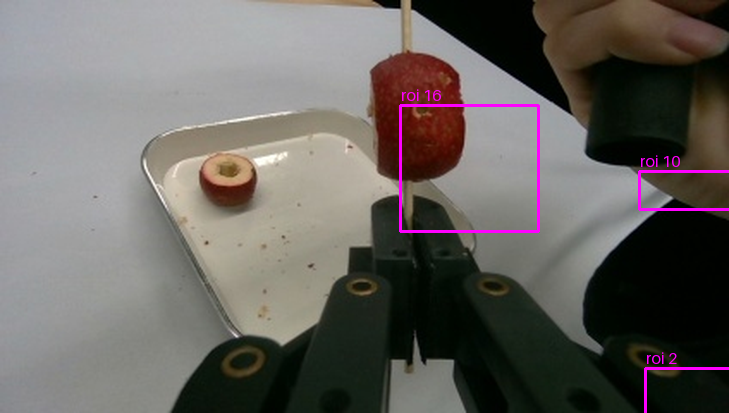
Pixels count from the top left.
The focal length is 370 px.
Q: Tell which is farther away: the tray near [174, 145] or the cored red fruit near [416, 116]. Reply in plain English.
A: The farther one is the tray.
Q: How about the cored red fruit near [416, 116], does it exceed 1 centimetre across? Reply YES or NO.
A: YES.
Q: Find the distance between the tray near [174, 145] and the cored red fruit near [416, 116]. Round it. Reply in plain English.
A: My estimate is 18 centimetres.
